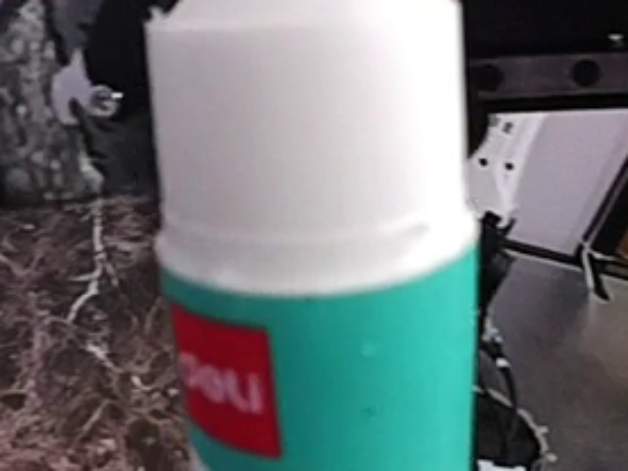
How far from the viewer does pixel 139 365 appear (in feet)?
1.76

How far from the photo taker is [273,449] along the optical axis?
0.05m

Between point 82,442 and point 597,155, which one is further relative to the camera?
point 597,155

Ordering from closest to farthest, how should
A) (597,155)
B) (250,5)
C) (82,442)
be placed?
1. (250,5)
2. (82,442)
3. (597,155)

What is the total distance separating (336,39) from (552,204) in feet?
2.72

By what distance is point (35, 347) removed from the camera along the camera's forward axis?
0.52 m

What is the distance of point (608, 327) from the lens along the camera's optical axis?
0.76 metres

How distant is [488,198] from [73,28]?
0.46 metres

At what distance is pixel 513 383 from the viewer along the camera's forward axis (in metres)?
0.62

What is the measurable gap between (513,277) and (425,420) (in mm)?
760

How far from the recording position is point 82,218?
0.66m

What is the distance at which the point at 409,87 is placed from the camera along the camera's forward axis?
45 millimetres

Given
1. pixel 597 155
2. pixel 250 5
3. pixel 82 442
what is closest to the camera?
pixel 250 5

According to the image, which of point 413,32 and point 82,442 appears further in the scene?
point 82,442

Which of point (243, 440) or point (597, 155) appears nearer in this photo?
point (243, 440)

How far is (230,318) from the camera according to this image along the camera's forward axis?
0.05 meters

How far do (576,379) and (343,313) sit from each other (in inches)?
26.77

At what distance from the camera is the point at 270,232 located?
4.6 cm

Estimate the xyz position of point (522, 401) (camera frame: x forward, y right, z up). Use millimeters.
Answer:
(621, 173, -138)

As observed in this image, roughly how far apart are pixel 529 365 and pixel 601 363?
0.09 meters

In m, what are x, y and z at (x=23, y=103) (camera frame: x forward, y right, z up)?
(0.080, -0.032, 0.014)

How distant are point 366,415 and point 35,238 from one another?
0.61 m

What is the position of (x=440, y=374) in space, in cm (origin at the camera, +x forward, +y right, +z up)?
(5.2, 0.9, -0.9)
